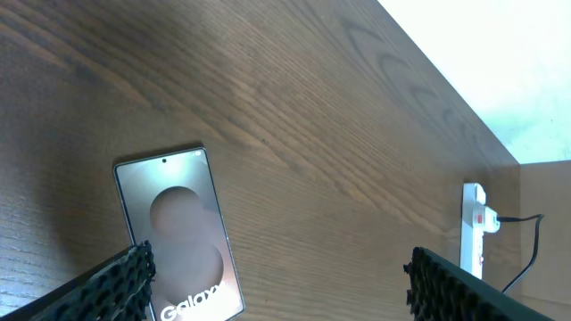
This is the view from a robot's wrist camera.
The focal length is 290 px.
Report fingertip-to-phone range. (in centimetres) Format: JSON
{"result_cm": 18.1}

